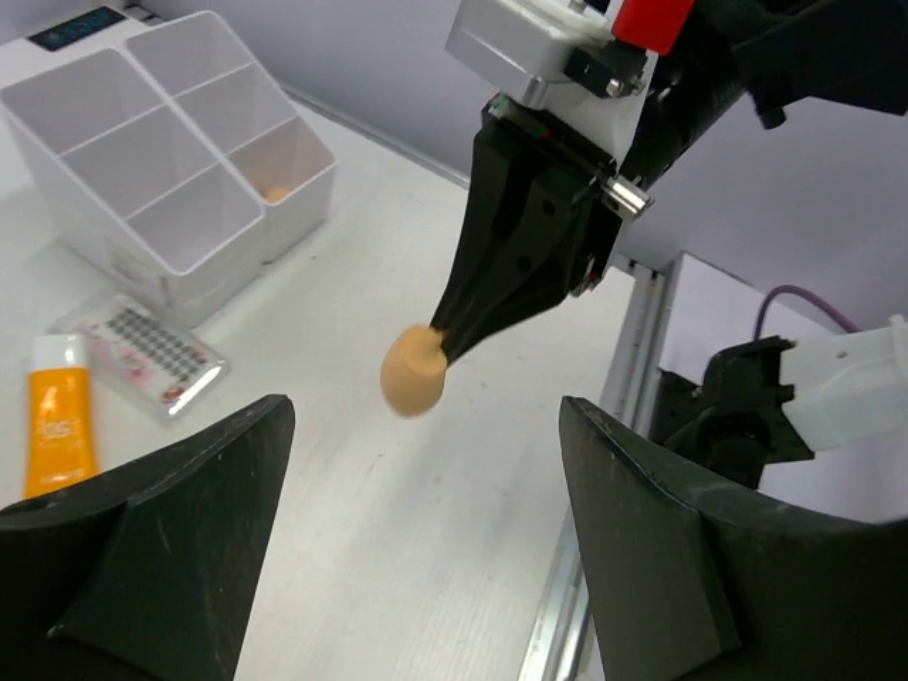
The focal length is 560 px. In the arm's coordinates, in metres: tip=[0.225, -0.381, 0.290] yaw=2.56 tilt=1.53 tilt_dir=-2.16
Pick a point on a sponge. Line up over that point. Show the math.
Sponge: at (414, 372)
Where the gripper would land: (317, 615)
Gap right in the picture ≈ 0.017 m
Gap up in the picture ≈ 0.076 m
Picture right, in the arm's axes = (cos(yaw), sin(yaw)) = (cos(2.56), sin(2.56)) = (-0.836, 0.549)
Picture up, in the arm's axes = (-sin(yaw), cos(yaw)) = (-0.549, -0.836)
Move = gap right · picture right + gap up · picture up = 0.017 · (-0.836, 0.549) + 0.076 · (-0.549, -0.836) = (-0.056, -0.054) m
New position = tip + move = (0.225, -0.381) + (-0.056, -0.054) = (0.169, -0.435) m
Distance to move = √((-0.056)² + (-0.054)²) = 0.078 m
Lined up already (within 0.02 m)? 0.078 ≥ 0.02, so no
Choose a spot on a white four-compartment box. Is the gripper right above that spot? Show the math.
White four-compartment box: at (158, 158)
Where the gripper would land: (317, 615)
Gap right in the picture ≈ -0.179 m
Gap up in the picture ≈ 0.303 m
Picture right, in the arm's axes = (cos(yaw), sin(yaw)) = (cos(2.56), sin(2.56)) = (-0.836, 0.549)
Picture up, in the arm's axes = (-sin(yaw), cos(yaw)) = (-0.549, -0.836)
Move = gap right · picture right + gap up · picture up = -0.179 · (-0.836, 0.549) + 0.303 · (-0.549, -0.836) = (-0.017, -0.352) m
New position = tip + move = (0.225, -0.381) + (-0.017, -0.352) = (0.208, -0.733) m
Distance to move = √((-0.017)² + (-0.352)²) = 0.352 m
Lined up (within 0.02 m)? 0.352 ≥ 0.02, so no
